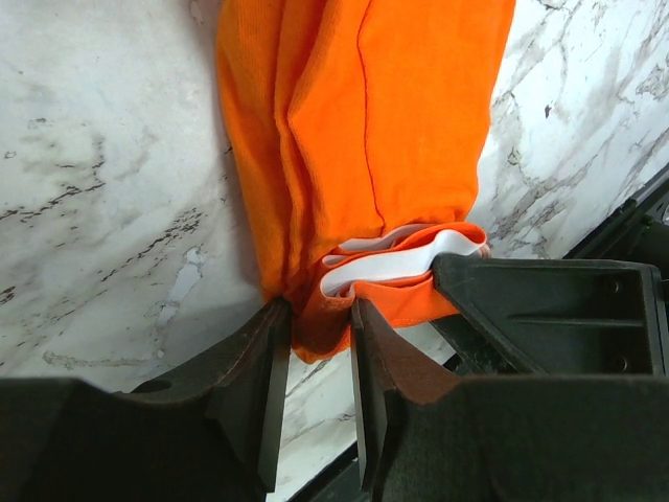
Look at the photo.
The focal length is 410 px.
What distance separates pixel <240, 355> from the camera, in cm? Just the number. 9.0
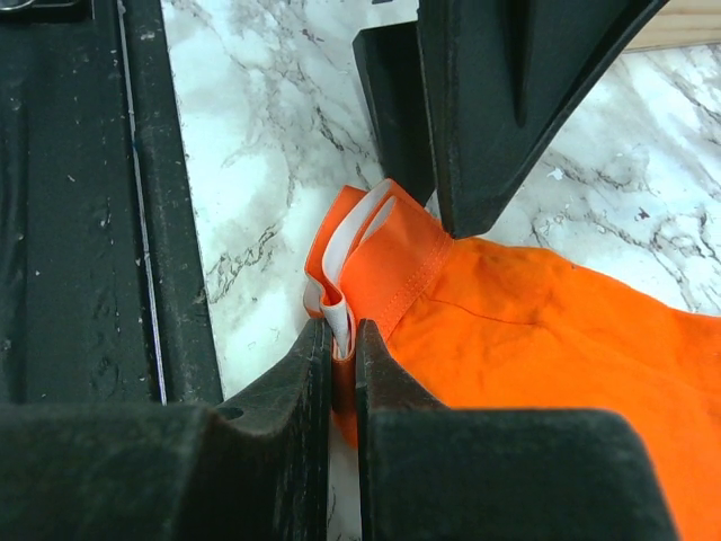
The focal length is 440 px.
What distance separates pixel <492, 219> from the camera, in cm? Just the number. 13.3
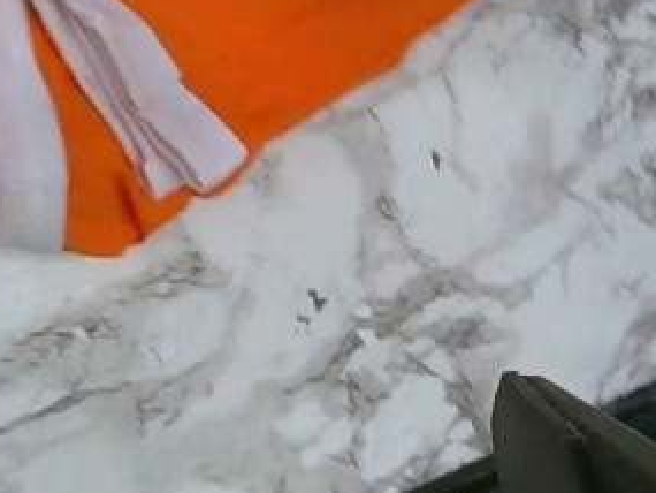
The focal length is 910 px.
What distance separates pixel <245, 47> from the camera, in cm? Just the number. 26.9
